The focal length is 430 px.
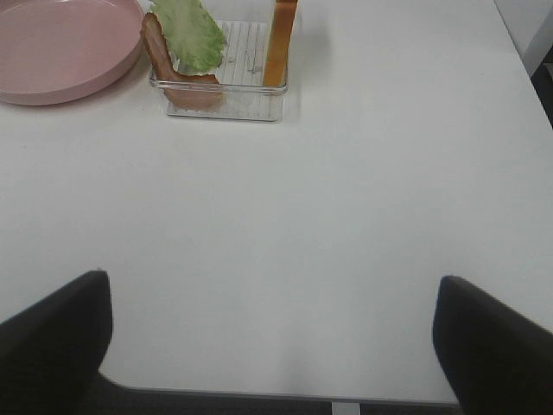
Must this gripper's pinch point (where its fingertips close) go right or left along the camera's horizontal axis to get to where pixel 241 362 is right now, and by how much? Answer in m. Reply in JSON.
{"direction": "left", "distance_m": 0.025}

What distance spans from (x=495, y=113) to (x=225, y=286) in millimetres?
335

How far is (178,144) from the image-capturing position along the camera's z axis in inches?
16.68

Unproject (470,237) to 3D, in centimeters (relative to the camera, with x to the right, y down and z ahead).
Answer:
(16.7, 3.9, 37.5)

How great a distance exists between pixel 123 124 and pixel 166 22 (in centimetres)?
11.3

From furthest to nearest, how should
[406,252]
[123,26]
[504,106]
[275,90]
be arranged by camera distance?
[123,26] > [504,106] > [275,90] > [406,252]

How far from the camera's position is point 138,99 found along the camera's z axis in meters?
0.457

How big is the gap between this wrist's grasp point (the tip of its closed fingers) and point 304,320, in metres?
0.221

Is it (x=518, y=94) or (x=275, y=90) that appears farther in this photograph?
(x=518, y=94)

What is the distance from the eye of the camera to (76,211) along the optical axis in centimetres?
37.8

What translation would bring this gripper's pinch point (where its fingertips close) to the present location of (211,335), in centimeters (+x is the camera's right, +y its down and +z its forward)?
(-4.9, 7.5, 20.1)

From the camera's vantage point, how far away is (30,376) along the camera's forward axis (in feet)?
0.269

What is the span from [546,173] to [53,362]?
0.450 meters

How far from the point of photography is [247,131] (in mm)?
436

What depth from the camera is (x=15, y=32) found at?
50.4cm

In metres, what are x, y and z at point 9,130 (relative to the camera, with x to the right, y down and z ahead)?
(-0.262, -0.061, 0.427)

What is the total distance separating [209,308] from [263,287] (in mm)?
44

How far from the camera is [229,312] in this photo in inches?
13.05

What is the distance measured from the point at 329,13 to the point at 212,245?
352 mm

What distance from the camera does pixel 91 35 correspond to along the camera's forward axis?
19.81 inches

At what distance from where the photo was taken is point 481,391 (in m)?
0.099

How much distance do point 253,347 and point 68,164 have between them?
0.792ft

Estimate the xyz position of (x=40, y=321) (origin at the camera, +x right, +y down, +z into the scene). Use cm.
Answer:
(-4.7, 2.6, 8.7)

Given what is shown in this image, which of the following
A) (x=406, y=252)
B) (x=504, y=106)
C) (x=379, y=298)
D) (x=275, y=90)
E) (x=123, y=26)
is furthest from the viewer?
(x=123, y=26)

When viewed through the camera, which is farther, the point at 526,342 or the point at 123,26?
the point at 123,26

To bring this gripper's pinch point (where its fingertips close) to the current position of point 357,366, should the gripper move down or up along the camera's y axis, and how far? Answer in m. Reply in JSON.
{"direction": "down", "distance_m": 0.094}

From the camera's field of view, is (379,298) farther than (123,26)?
No
